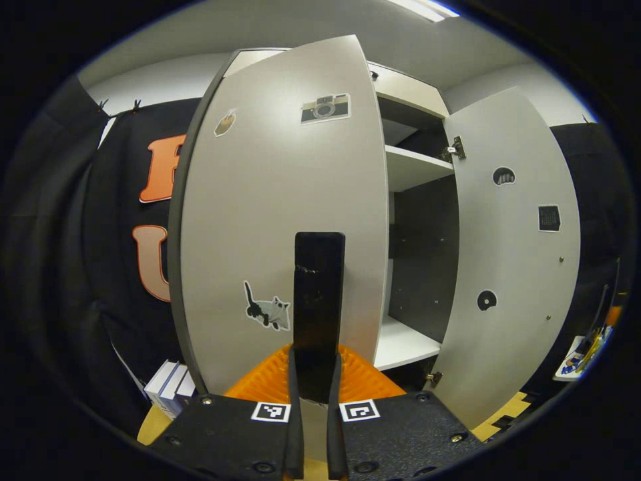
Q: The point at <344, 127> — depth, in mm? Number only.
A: 176
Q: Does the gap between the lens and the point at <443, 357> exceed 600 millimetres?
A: no
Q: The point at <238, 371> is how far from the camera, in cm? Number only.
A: 17.5
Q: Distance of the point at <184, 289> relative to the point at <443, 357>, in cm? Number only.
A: 49.3
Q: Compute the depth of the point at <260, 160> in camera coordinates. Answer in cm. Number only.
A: 19.0
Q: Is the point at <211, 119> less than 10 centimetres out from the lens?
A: no
